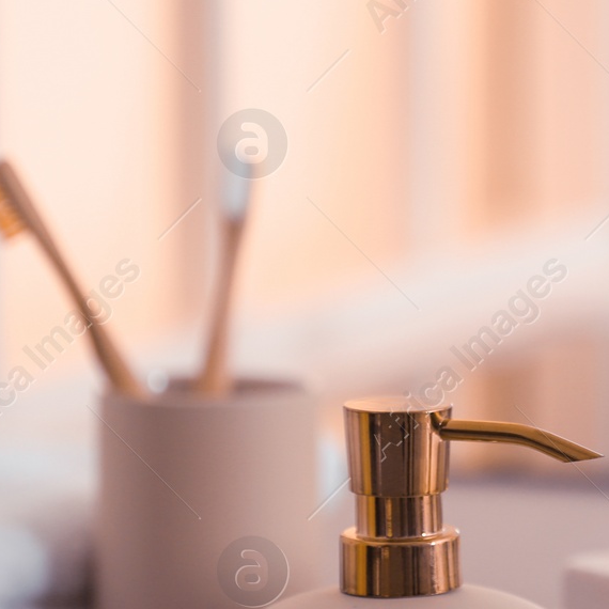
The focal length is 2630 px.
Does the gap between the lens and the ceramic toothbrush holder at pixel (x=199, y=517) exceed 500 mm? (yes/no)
yes

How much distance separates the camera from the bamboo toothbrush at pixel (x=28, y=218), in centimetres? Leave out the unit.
93.5

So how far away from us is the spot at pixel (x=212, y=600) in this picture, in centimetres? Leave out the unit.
93.8

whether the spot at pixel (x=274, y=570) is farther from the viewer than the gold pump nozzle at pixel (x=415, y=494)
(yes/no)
yes

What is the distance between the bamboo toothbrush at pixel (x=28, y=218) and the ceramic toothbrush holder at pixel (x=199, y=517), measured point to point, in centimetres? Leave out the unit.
12.3

